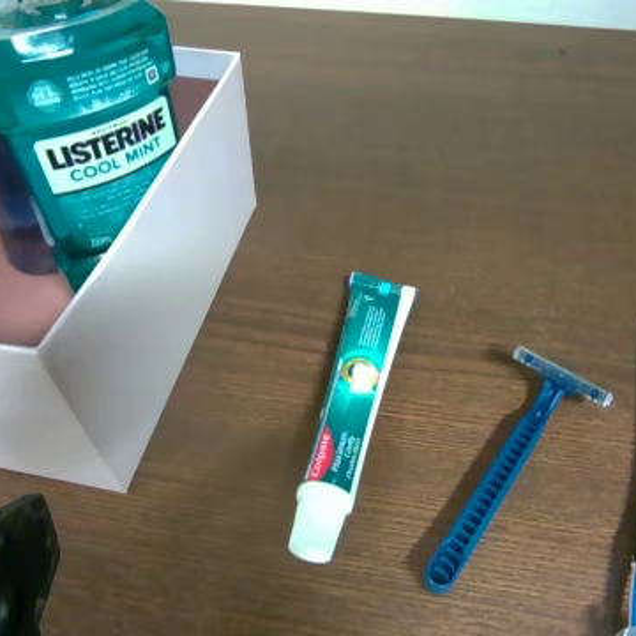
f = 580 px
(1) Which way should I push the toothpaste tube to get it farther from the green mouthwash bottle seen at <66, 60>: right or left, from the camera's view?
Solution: right
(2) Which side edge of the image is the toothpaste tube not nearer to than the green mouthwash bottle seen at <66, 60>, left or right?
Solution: left
